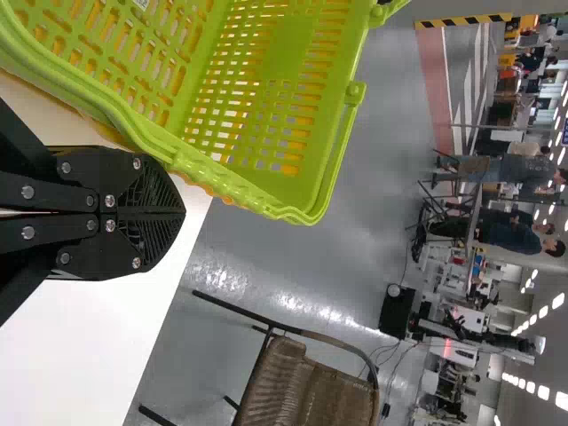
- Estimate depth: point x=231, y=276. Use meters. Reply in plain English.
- Relative to the camera, point x=231, y=276 sits at a depth of 1.67 metres.
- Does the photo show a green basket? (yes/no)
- Yes
